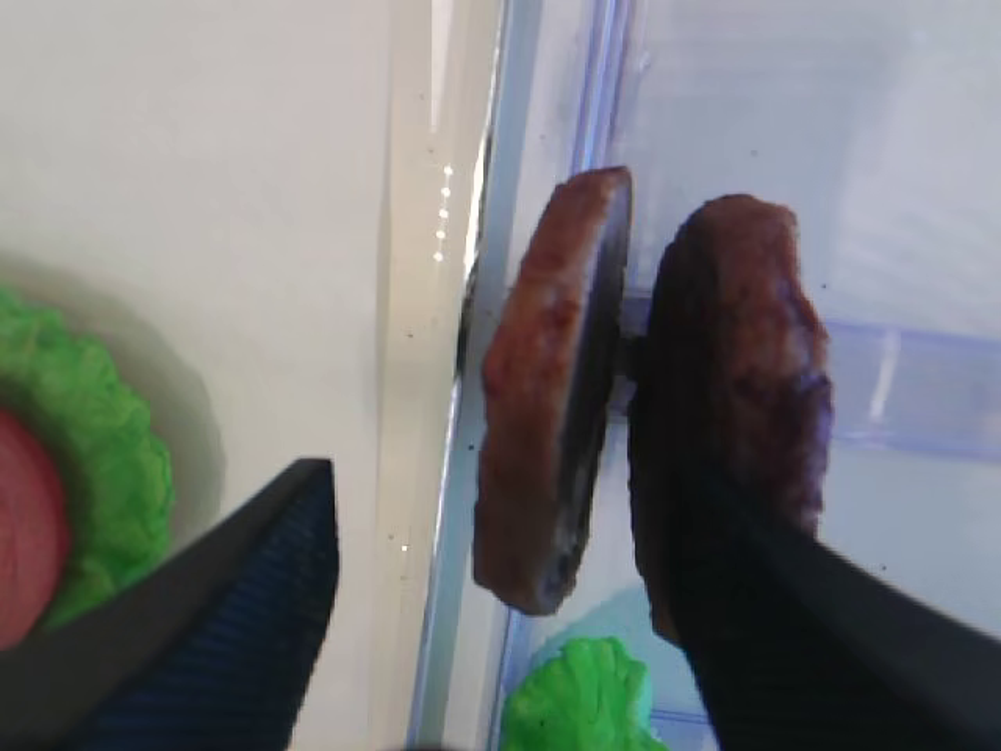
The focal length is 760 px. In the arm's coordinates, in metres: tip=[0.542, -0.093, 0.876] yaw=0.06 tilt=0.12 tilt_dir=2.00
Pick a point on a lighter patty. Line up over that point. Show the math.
Lighter patty: at (541, 440)
Going straight down, the gripper lands at: (502, 508)
Error right in the image ≈ 0.006 m
Error up in the image ≈ 0.014 m
Image right, in the arm's axes = (cos(yaw), sin(yaw)) = (cos(0.06), sin(0.06)) = (0.998, 0.060)
Image up, in the arm's axes = (-sin(yaw), cos(yaw)) = (-0.060, 0.998)
Move = error right · image right + error up · image up = 0.006 · (0.998, 0.060) + 0.014 · (-0.060, 0.998) = (0.005, 0.014) m
New position = tip + move = (0.542, -0.093) + (0.005, 0.014) = (0.547, -0.079) m
Distance to move = √(0.005² + 0.014²) = 0.015 m
Already lined up (within 0.02 m)? 0.015 < 0.02, so yes
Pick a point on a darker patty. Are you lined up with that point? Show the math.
Darker patty: at (735, 390)
Going straight down, the gripper lands at: (502, 508)
Error right in the image ≈ 0.036 m
Error up in the image ≈ 0.020 m
Image right, in the arm's axes = (cos(yaw), sin(yaw)) = (cos(0.06), sin(0.06)) = (0.998, 0.060)
Image up, in the arm's axes = (-sin(yaw), cos(yaw)) = (-0.060, 0.998)
Move = error right · image right + error up · image up = 0.036 · (0.998, 0.060) + 0.020 · (-0.060, 0.998) = (0.035, 0.022) m
New position = tip + move = (0.542, -0.093) + (0.035, 0.022) = (0.577, -0.071) m
Distance to move = √(0.035² + 0.022²) = 0.041 m
Lined up (within 0.02 m)? 0.041 ≥ 0.02, so no
